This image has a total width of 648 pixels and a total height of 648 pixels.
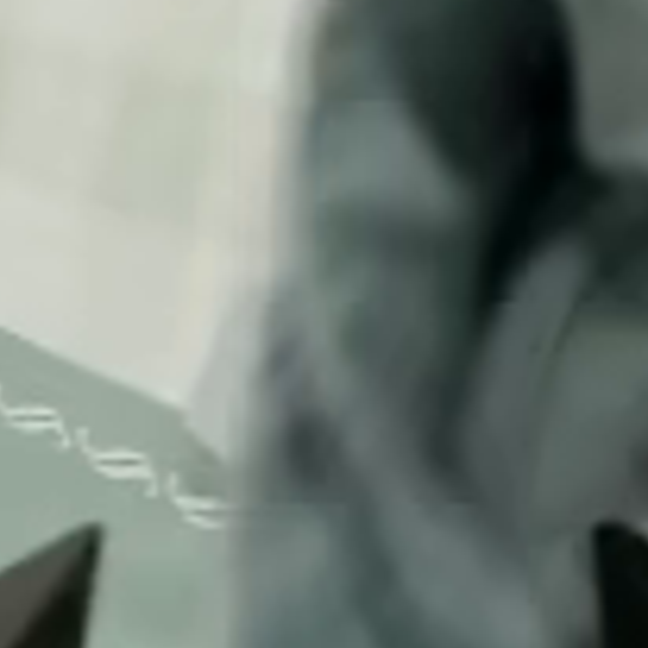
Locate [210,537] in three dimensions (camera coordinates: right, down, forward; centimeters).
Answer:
(-2.8, 5.3, 35.9)

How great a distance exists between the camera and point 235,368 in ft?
1.167

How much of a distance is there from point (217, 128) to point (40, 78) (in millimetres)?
77

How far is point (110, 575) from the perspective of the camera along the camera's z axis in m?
0.383

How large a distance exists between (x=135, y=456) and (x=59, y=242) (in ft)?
0.223

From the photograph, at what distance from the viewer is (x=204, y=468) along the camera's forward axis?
36.2 centimetres

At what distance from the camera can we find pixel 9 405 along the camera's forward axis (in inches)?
16.38

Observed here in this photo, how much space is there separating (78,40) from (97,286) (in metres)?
0.071

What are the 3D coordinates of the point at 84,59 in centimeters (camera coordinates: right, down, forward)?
(-6.7, -7.4, 40.2)

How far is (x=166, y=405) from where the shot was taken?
372 millimetres

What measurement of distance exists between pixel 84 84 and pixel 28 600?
25.8 cm

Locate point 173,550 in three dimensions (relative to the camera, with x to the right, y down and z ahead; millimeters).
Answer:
(-38, 57, 368)

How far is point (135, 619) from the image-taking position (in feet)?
1.233

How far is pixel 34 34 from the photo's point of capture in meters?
0.418

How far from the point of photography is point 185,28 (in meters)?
0.375

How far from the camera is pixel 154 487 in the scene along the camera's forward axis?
374mm
